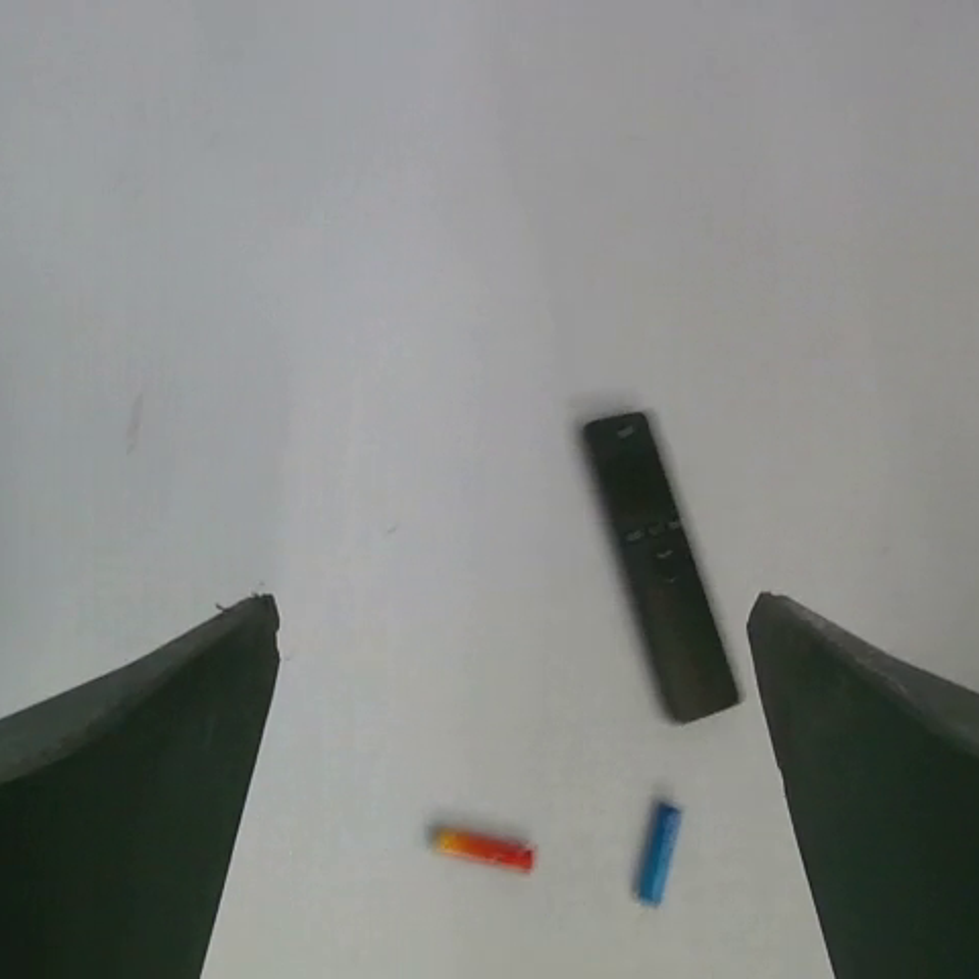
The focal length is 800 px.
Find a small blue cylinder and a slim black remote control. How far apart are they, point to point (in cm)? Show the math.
Small blue cylinder: at (655, 857), depth ≈ 35.6 cm
Slim black remote control: at (674, 616), depth ≈ 37.3 cm
Gap in the image plane ≈ 10.6 cm
Depth gap = 37.3 - 35.6 = 1.7 cm
Total distance = √(gap in the image plane² + depth gap²) = √(10.6² + 1.7²) = 10.7 cm
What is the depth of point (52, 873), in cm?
7.6
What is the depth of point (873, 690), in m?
0.103
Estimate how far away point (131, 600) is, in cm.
32.7
